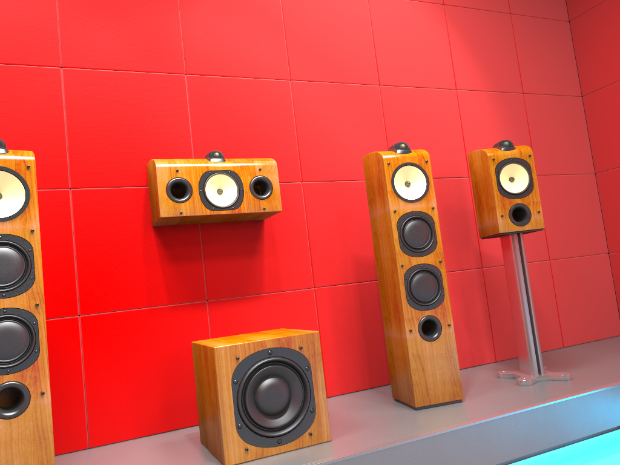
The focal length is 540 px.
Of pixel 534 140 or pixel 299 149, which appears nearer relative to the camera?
pixel 299 149

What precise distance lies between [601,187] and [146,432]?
9.61ft

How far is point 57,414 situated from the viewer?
1998 millimetres

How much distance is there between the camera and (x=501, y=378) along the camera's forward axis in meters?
2.43

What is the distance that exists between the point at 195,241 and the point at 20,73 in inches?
37.2

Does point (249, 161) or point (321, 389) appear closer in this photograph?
point (321, 389)

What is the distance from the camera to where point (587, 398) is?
200cm

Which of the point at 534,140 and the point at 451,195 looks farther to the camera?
the point at 534,140

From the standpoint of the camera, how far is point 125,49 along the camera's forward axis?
2282 mm

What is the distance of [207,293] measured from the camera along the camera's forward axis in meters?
2.28

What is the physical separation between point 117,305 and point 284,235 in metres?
0.77

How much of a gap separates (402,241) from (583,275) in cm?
169

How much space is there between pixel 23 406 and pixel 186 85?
1.46 metres

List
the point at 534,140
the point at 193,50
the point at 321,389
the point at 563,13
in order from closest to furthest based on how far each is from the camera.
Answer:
the point at 321,389, the point at 193,50, the point at 534,140, the point at 563,13

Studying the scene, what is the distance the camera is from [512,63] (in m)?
3.19

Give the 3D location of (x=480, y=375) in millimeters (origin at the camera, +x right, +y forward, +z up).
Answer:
(808, 2544, -678)

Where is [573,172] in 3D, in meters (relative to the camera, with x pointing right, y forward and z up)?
(1.61, 3.28, 0.37)

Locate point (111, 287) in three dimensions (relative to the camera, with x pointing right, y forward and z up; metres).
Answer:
(-0.79, 2.13, -0.22)

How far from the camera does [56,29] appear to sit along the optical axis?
2.18 metres

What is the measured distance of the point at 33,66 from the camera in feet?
6.98

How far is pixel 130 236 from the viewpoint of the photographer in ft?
7.18

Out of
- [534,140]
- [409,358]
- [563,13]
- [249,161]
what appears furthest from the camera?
[563,13]
